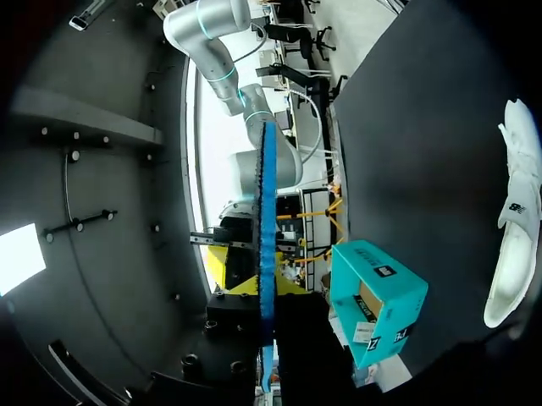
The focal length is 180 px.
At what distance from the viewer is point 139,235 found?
7.659 feet

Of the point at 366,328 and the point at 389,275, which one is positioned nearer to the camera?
the point at 389,275

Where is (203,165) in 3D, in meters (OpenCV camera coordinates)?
(-1.253, -0.809, 3.204)

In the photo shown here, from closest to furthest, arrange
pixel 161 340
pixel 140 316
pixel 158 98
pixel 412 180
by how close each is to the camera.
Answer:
pixel 412 180
pixel 140 316
pixel 161 340
pixel 158 98

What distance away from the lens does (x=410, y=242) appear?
0.375 metres

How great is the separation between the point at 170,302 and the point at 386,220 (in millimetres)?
3781

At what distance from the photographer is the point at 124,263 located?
187.6 centimetres

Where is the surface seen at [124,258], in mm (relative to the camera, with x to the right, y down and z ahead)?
(-2101, 738, 1881)

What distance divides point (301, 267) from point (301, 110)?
9.141ft

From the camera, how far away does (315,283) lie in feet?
11.232

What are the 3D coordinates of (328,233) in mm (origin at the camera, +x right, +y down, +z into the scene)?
(1144, 511, 3317)

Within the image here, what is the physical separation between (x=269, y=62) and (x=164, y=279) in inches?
191.12

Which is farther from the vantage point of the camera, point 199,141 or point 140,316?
point 199,141

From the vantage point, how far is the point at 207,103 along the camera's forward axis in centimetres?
301.0

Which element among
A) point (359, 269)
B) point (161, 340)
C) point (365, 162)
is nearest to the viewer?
point (359, 269)

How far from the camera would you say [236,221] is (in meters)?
0.235

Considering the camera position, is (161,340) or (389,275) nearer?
(389,275)

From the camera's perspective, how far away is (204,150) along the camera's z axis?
315.9 centimetres

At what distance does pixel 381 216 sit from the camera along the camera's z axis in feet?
1.754

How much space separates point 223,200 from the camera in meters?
3.285

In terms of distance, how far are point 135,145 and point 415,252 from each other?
331.1 cm

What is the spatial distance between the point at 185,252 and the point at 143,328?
171.4cm

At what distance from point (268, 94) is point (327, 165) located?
5.725 ft
